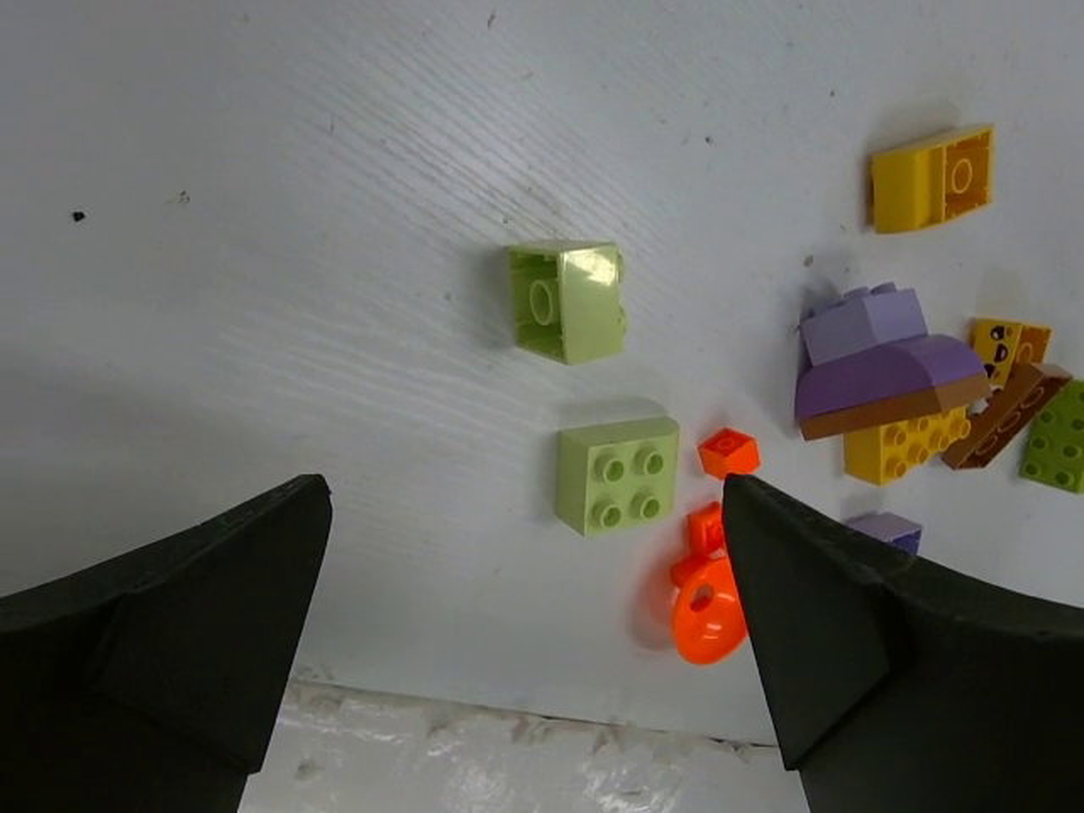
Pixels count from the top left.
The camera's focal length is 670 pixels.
Panning a tight window horizontally from the small lime green brick at pixel (566, 283) toward the yellow brick at pixel (883, 453): is that a pan to the left or right?
right
Suppose the small lime green brick at pixel (566, 283) and the yellow brick at pixel (883, 453) trade spots. Would the small lime green brick at pixel (566, 283) then be the one farther left in the image?
no
When rendering a z-buffer whose values increase with distance from the camera, which has the larger value, the small lime green brick at pixel (566, 283) or the yellow brick at pixel (883, 453)?
the yellow brick
